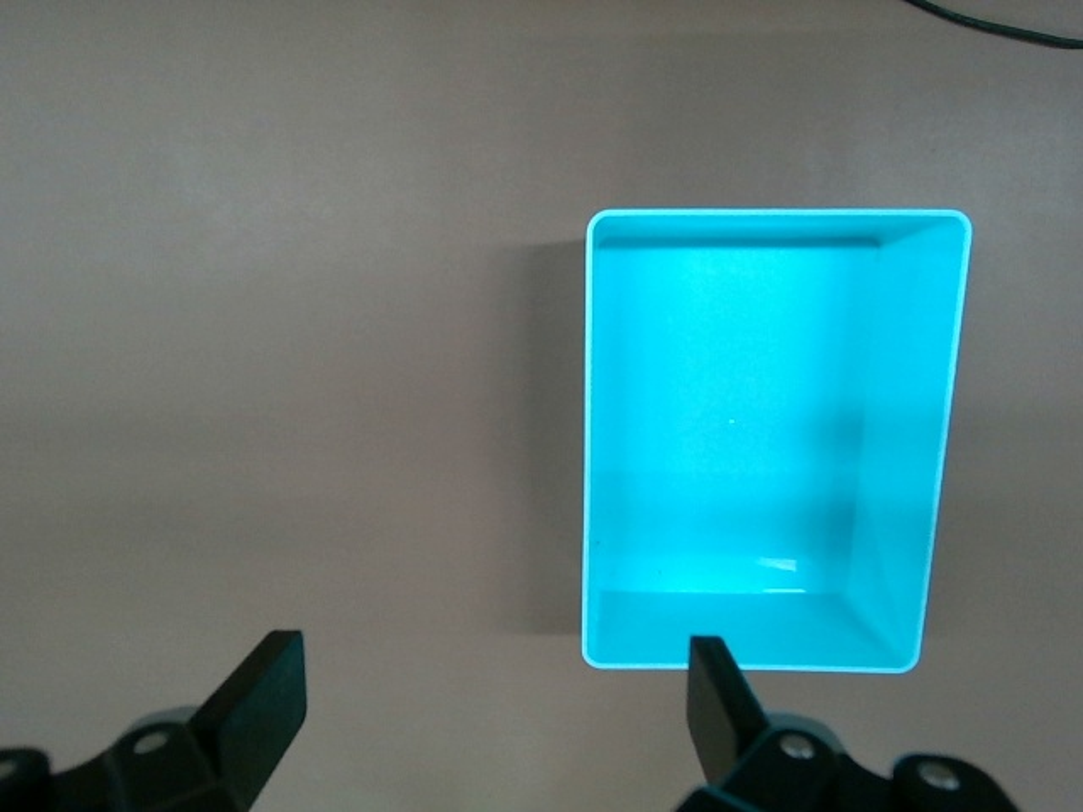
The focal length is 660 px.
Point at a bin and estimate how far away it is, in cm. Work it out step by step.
Location: (896, 455)
Edges: (585, 437), (945, 442)
Size in pixels = √((945 − 585)² + (442 − 437)²) = 360 px
Physical size ≈ 23.6 cm
Depth = focal length × physical size / size in pixels = 660 × 23.6 / 360 = 43.3 cm
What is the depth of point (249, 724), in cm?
12.2
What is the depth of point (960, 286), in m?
0.371
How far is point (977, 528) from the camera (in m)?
0.504
